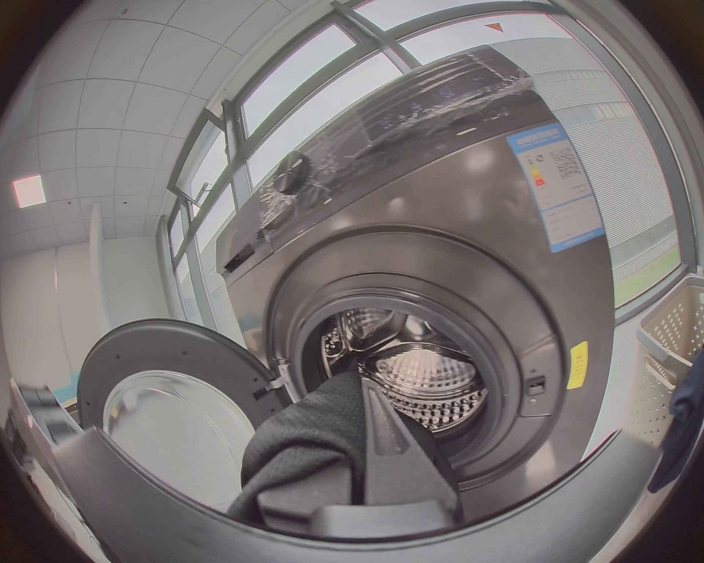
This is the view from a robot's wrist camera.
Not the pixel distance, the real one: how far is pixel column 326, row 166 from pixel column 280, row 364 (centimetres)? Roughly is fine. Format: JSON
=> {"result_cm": 35}
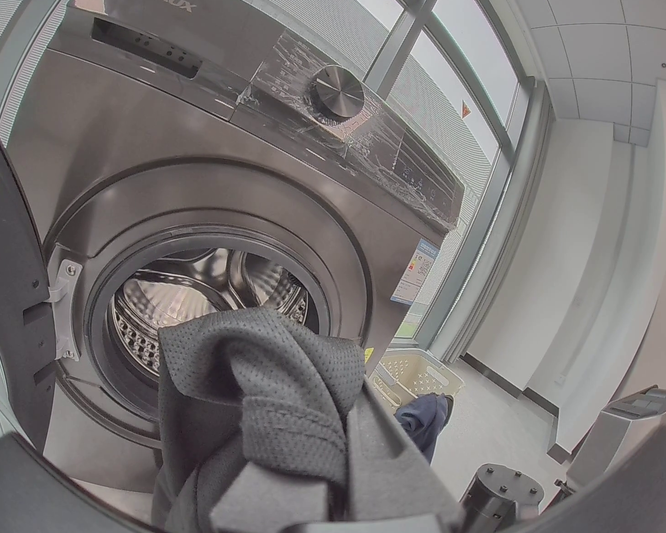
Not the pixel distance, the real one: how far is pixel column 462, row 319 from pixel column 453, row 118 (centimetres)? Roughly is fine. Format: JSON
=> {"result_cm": 158}
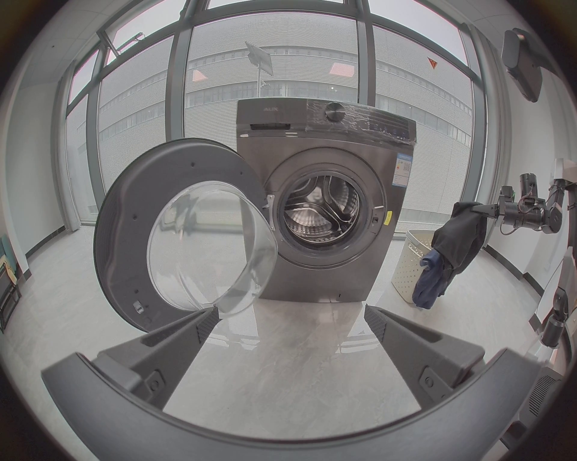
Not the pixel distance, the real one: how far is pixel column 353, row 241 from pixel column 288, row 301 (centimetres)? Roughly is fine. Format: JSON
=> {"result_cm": 44}
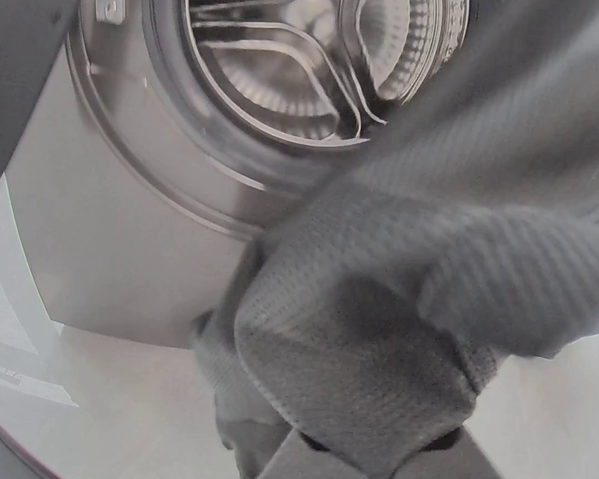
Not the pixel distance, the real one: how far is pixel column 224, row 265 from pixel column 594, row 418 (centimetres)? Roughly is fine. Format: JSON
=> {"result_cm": 85}
